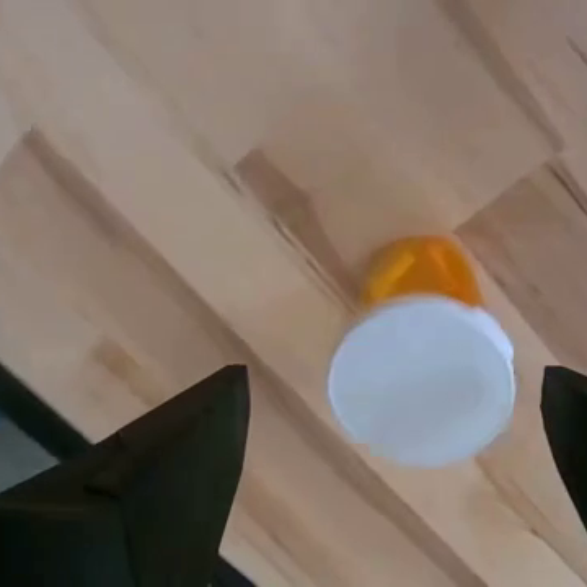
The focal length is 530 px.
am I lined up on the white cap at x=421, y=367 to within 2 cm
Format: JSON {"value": true}
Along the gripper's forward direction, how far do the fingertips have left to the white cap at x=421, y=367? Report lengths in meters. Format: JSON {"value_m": 0.018}
